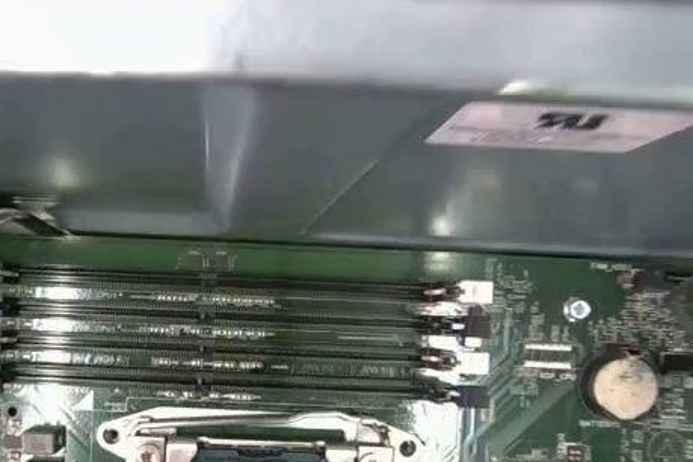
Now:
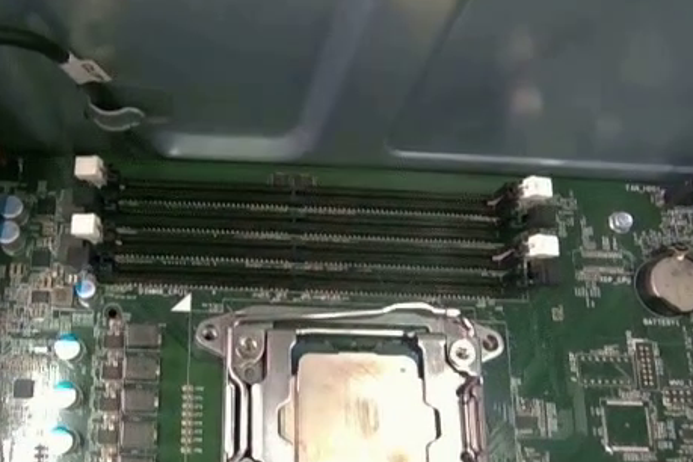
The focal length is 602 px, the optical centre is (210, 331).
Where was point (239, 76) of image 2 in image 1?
[118, 193]
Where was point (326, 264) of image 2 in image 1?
[238, 363]
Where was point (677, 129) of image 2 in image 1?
[646, 235]
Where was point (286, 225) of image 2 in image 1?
[193, 322]
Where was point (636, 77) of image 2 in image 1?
[587, 216]
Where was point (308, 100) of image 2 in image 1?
[206, 207]
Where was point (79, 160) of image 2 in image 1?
out of view
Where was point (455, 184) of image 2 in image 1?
[391, 266]
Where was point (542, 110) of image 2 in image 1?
[483, 224]
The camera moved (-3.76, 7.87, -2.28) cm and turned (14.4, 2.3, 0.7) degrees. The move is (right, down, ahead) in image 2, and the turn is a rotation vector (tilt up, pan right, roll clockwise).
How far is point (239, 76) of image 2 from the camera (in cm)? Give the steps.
In image 1: (118, 193)
Lens distortion: small
Without the rotation = (118, 193) rotated by (-14.4, -2.3, -0.7) degrees = (95, 348)
Disparity in y = 348 - 76 = 272 px
Pixels from centre = 348 - 331 = 17 px
Depth = (focal length * move down - pixels from centre * move ahead) / disparity = (602 * 7.87 - 17 * (-2.28)) / 272 = (4737.74 - (-38.76)) / 272 = 4776.5 / 272 = 17.6 cm
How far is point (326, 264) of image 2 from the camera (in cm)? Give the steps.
In image 1: (238, 363)
Lens distortion: small
Without the rotation = (238, 363) rotated by (-14.4, -2.3, -0.7) degrees = (216, 520)
Disparity in y = 520 - 264 = 256 px
Pixels from centre = 520 - 331 = 189 px
Depth = (focal length * move down - pixels from centre * move ahead) / disparity = (602 * 7.87 - 189 * (-2.28)) / 256 = (4737.74 - (-430.92)) / 256 = 5168.66 / 256 = 20.2 cm
